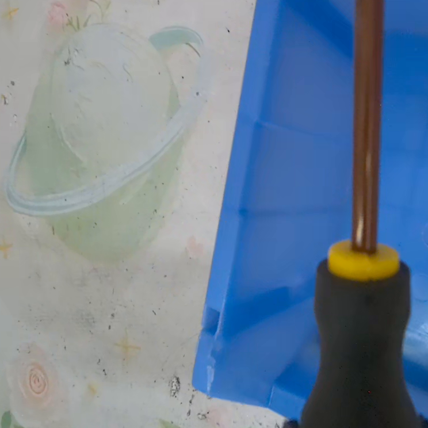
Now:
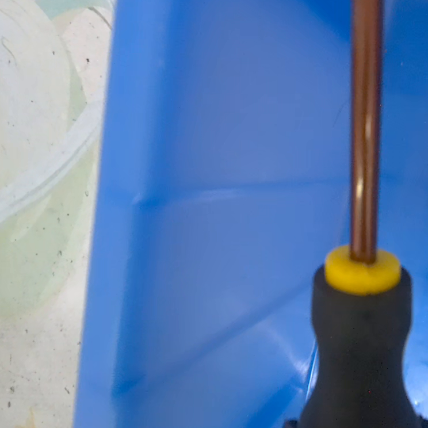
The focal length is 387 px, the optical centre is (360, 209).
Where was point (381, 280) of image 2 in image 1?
moved
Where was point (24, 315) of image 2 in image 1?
[126, 258]
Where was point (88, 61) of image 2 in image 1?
[182, 78]
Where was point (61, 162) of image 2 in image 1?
[160, 147]
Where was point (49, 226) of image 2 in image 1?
[148, 192]
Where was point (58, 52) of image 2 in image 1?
[162, 72]
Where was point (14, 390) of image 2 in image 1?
[114, 316]
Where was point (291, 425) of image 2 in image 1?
on the gripper
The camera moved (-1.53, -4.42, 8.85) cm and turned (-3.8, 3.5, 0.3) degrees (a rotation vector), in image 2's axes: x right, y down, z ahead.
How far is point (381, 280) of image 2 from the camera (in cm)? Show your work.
Match in image 1: it moved, so can't triangulate
Depth by eye ≈ 7.5 cm
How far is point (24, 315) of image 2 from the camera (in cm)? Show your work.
Match in image 1: (126, 258)
Lens distortion: small, but non-square pixels can throw off triangulation
Depth by eye ≈ 25.1 cm
